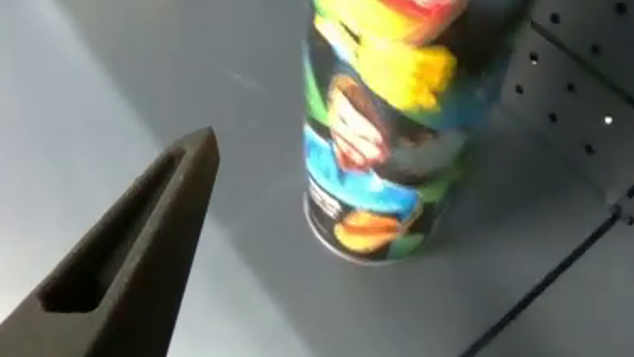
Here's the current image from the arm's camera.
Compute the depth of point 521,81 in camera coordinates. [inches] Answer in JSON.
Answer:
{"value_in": 10.8}
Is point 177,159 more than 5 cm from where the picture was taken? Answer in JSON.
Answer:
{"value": true}
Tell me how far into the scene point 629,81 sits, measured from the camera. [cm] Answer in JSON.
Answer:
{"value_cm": 21.8}
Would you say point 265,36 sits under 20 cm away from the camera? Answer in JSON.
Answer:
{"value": false}
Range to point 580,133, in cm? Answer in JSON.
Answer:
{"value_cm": 25.8}
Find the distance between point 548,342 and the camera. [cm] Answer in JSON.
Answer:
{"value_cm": 23.9}
